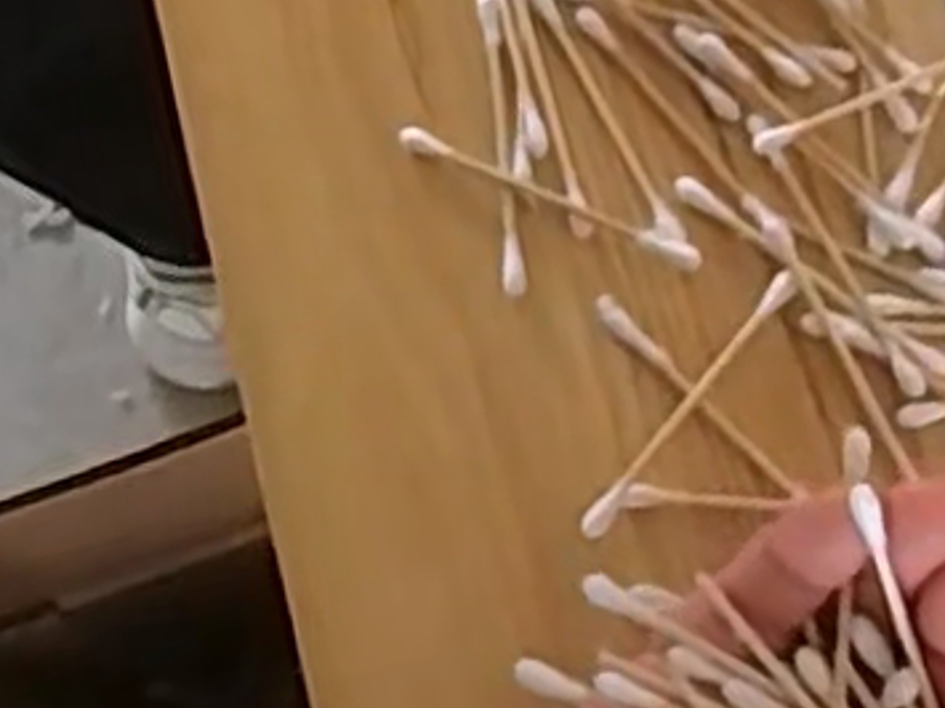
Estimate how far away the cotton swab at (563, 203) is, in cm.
37.2
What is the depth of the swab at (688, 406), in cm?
35.6
